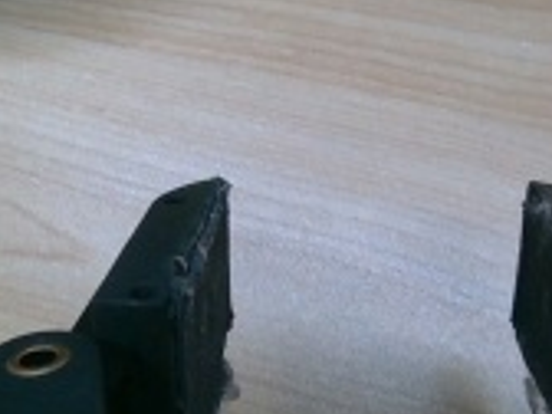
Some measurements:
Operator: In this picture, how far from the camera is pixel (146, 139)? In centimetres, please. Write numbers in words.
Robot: fifteen centimetres
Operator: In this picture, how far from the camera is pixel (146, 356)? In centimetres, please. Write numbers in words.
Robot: seven centimetres
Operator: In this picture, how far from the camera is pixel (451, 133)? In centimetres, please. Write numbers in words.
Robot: fourteen centimetres
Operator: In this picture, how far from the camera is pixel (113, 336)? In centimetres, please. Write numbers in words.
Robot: seven centimetres
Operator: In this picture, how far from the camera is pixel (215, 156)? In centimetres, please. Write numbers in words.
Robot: fourteen centimetres
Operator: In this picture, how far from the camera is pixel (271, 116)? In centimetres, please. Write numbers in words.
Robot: fifteen centimetres
